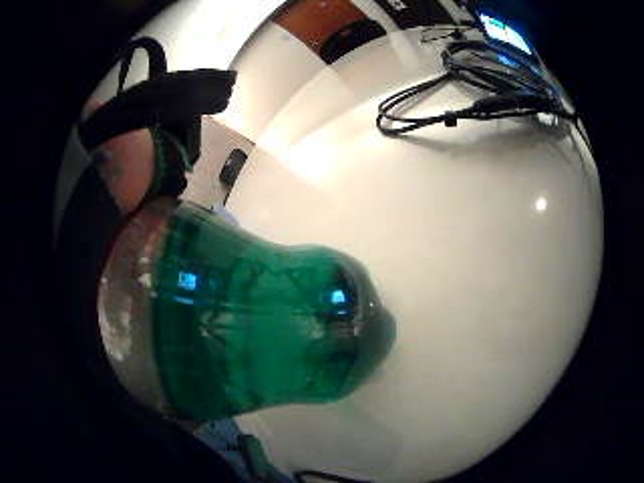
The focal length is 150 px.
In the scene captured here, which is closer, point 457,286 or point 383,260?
point 457,286

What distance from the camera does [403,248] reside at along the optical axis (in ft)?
0.24

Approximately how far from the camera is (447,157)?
0.07 m

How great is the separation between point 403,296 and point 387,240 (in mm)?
32

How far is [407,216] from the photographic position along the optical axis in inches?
3.08

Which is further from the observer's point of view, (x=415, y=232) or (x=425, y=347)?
(x=415, y=232)

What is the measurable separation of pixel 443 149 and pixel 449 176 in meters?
0.02

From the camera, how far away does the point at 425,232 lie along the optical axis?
0.227 ft

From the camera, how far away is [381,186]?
0.315 feet

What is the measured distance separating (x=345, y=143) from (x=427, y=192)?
0.10 metres

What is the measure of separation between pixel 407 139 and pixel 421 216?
6.2 centimetres

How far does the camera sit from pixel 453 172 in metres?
0.06

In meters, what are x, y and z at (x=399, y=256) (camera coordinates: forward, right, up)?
(0.075, 0.038, -0.013)

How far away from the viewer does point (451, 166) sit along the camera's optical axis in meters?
0.07

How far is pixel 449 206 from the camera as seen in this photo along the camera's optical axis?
63 mm

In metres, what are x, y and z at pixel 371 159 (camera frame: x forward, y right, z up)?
(0.109, 0.035, 0.057)

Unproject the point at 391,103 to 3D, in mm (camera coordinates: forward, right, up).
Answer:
(108, 61, 123)

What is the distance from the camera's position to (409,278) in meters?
0.07

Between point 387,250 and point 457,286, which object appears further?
point 387,250

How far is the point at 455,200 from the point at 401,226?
33 millimetres

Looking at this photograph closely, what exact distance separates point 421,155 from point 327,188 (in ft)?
0.27
